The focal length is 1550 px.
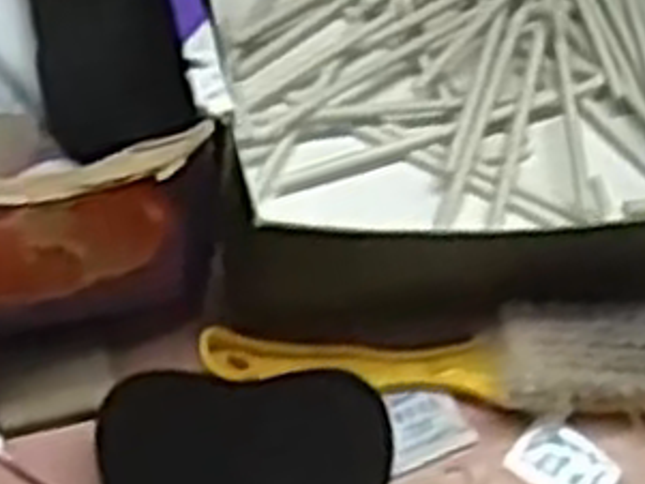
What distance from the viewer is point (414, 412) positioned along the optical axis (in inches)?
28.21

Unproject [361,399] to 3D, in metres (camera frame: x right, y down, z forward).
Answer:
(0.017, 0.068, 0.678)

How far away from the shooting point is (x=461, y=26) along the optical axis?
81.1 centimetres

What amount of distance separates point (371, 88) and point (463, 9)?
69mm

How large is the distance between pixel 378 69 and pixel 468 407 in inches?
7.57

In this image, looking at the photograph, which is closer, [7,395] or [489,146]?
[7,395]

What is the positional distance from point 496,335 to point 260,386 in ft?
0.377

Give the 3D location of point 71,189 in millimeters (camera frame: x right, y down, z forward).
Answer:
(-97, -20, 596)

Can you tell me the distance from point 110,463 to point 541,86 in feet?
0.989

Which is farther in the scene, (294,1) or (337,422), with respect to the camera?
(294,1)

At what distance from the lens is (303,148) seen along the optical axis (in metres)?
0.776

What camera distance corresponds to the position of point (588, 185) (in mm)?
769

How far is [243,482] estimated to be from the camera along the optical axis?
2.204 feet

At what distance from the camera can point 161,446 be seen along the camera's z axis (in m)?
0.665

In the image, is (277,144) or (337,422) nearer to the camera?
(337,422)

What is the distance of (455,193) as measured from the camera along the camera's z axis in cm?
76.6

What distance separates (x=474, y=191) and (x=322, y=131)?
0.082m

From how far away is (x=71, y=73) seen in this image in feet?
2.021

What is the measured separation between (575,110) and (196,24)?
0.824 feet

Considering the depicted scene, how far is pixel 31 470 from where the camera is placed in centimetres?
67.3

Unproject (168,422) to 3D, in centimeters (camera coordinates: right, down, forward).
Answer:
(-6.6, 7.8, 66.7)
